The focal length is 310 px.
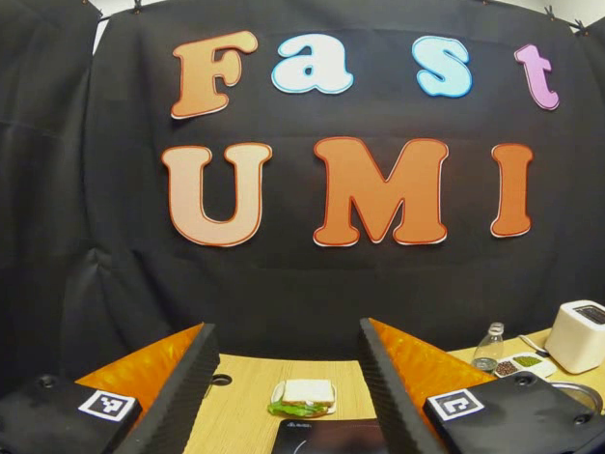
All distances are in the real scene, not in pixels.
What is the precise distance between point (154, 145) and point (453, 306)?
0.972 meters

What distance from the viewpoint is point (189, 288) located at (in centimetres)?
79.1

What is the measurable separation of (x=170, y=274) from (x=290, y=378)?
450 mm

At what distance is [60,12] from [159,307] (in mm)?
1143

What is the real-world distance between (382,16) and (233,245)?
0.879 m

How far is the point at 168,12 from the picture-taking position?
0.746m

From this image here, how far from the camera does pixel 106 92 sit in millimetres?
751

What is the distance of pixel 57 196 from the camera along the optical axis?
618 mm

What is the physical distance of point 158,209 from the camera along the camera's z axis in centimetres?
77.4

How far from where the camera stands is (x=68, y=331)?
1.932ft

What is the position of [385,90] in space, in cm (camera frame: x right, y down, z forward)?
(22.3, -39.3, 69.8)

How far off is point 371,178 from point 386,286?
1.020 feet

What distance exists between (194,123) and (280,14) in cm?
48.2

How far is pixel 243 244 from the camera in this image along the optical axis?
2.501 ft

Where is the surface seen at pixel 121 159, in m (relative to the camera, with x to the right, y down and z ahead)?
(-0.540, -0.211, 0.772)

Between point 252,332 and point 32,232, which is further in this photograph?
point 252,332

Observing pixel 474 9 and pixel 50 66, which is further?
pixel 474 9

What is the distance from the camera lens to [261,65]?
725mm

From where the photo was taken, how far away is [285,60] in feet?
2.358

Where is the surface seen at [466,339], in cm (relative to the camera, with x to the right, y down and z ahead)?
(47.3, 38.5, 74.0)
